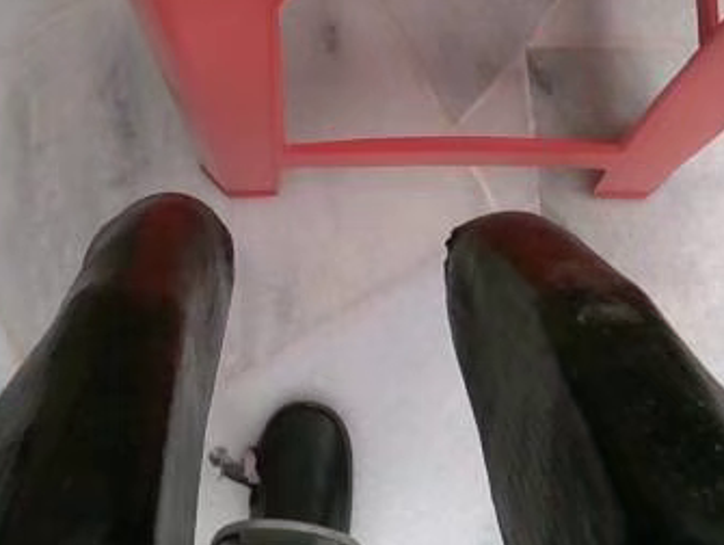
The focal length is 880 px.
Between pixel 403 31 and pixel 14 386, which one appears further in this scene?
pixel 403 31

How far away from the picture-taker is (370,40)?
2.126 ft

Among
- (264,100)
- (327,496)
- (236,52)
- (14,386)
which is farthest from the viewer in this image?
(327,496)

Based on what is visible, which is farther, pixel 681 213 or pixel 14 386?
pixel 681 213

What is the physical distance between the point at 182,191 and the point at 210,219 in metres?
0.553

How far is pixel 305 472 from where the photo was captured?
617 millimetres

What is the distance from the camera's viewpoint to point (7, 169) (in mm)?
649

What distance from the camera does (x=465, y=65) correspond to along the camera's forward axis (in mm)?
648

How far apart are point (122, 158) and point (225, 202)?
0.086 metres

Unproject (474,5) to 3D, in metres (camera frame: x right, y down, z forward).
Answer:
(0.084, -0.201, 0.648)

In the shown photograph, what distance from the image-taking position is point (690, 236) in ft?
2.153

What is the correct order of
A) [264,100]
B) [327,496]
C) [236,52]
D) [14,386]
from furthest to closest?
[327,496] → [264,100] → [236,52] → [14,386]

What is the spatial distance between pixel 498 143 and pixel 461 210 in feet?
0.343

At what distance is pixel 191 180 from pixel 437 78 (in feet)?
0.654

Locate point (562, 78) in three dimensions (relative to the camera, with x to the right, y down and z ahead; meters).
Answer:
(0.148, -0.144, 0.648)

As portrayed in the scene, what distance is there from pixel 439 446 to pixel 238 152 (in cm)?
27.2

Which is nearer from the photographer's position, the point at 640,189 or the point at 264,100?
the point at 264,100

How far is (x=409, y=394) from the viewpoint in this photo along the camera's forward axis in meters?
0.643

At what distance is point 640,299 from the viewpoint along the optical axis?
0.079 m

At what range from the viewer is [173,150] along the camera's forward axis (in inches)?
25.47

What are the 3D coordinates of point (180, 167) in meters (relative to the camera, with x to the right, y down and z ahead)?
(-0.137, -0.079, 0.647)

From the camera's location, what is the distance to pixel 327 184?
648mm

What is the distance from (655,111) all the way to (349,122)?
261mm
